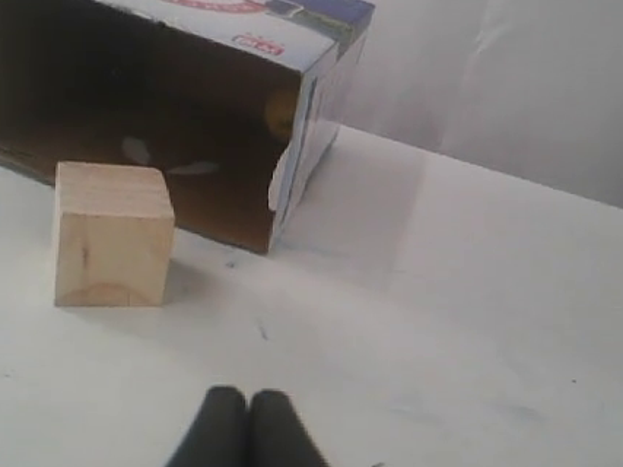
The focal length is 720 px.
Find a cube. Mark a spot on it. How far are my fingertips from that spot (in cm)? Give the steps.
Where the fingertips would meet: pixel (244, 443), depth ≈ 12.0 cm
Cube: pixel (113, 234), depth ≈ 38.0 cm
Ahead = object depth - fingertip depth = 38.0 - 12.0 = 26.0 cm
Right of the fingertips ≈ -7.1 cm
Down from the fingertips ≈ -4.2 cm
Straight-line distance = sqrt(ahead^2 + right^2 + down^2) = sqrt(26.0^2 + (-7.1)^2 + (-4.2)^2) = 27.3 cm
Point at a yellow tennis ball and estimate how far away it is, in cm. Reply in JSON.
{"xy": [282, 111], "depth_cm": 42.9}
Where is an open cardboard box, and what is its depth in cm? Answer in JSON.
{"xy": [221, 21], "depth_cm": 46.2}
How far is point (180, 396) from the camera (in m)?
0.358
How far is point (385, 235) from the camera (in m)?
0.543
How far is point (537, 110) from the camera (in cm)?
72.1
